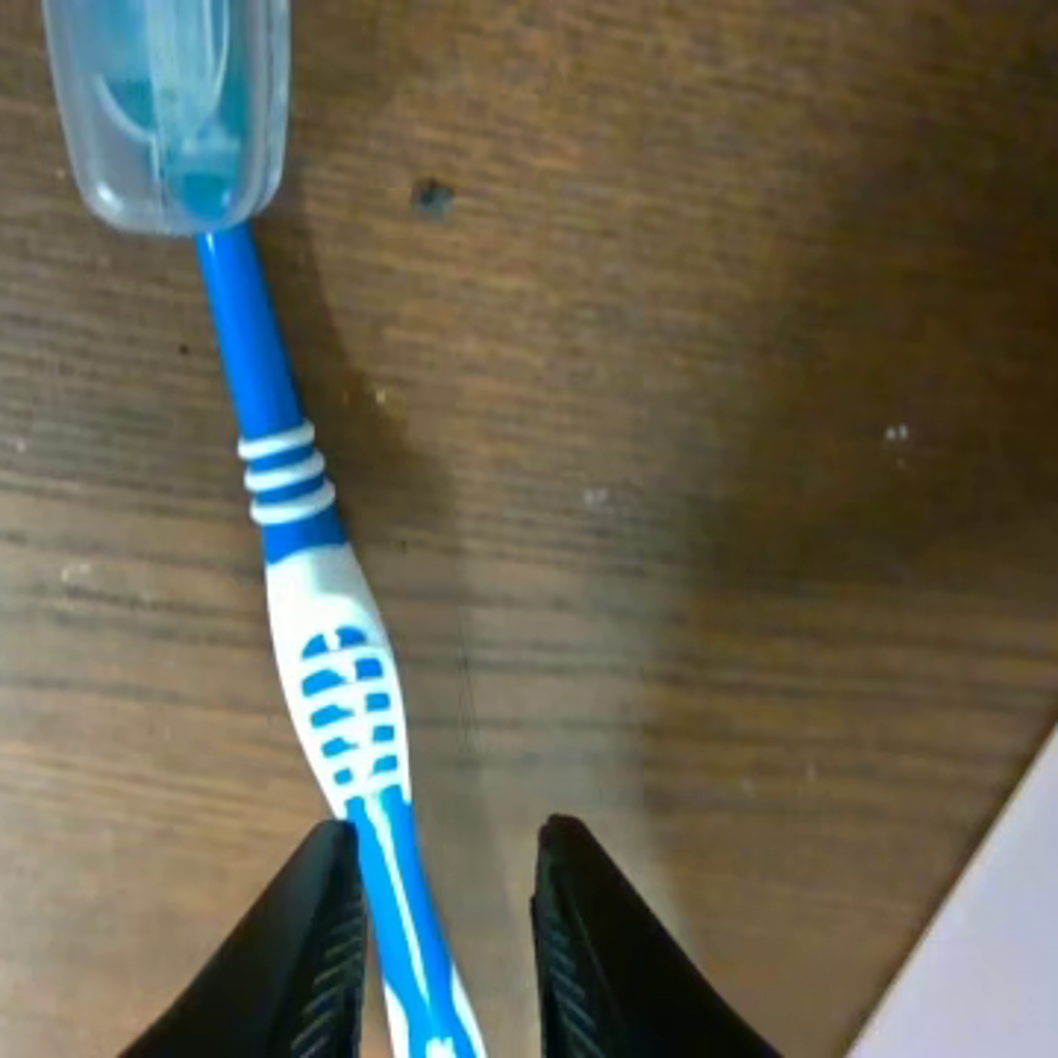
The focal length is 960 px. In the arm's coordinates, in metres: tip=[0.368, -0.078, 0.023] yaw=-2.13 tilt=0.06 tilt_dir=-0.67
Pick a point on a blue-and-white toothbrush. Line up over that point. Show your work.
Blue-and-white toothbrush: at (166, 63)
Going straight down, the gripper lands at: (450, 694)
Error right in the image: about -0.023 m
Error up in the image: about 0.073 m
Image right, in the arm's axes = (cos(yaw), sin(yaw)) = (cos(-2.13), sin(-2.13)) = (-0.531, -0.848)
Image up, in the arm's axes = (-sin(yaw), cos(yaw)) = (0.848, -0.531)
Move = error right * image right + error up * image up = -0.023 * (-0.531, -0.848) + 0.073 * (0.848, -0.531) = (0.074, -0.019) m
Target = tip + move = (0.368, -0.078) + (0.074, -0.019) = (0.442, -0.097) m
Distance to move = sqrt(0.074^2 + (-0.019)^2) = 0.076 m
Lined up before the move (within 0.02 m)? 0.076 >= 0.02, so no
